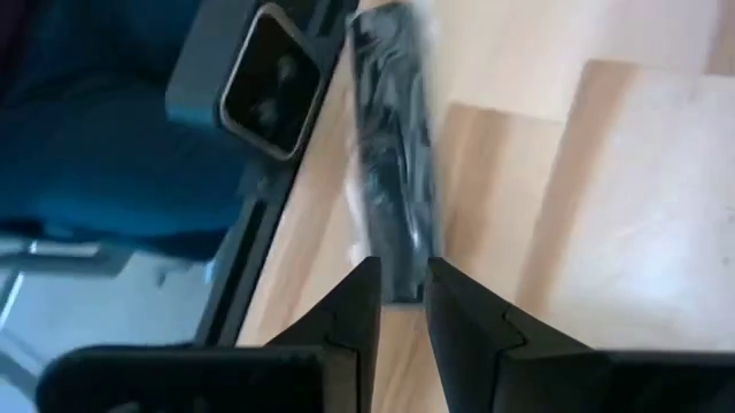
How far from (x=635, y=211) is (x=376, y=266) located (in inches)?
3.49

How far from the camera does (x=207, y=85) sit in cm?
11.7

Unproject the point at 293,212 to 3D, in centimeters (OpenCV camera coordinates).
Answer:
(-3.1, 0.2, 15.8)

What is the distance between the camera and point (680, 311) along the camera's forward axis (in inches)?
4.38

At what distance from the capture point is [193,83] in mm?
118

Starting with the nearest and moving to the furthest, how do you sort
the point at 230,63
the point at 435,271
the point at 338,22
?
the point at 435,271, the point at 230,63, the point at 338,22

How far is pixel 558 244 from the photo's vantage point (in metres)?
0.125

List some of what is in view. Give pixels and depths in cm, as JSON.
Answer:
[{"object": "dark slim tube", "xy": [391, 149], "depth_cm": 14.0}]

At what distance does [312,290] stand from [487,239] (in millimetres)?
70

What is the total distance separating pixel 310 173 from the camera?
15.9cm

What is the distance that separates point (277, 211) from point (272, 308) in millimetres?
40

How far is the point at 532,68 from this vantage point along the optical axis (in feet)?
0.452

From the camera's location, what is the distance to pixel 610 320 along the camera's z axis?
116 millimetres

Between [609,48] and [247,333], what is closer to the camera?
[609,48]

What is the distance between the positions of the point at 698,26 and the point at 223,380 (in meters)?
0.170

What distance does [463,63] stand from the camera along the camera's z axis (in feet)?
0.480

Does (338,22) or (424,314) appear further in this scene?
(338,22)

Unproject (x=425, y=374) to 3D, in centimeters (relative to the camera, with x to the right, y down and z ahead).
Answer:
(2.0, 5.9, 13.1)
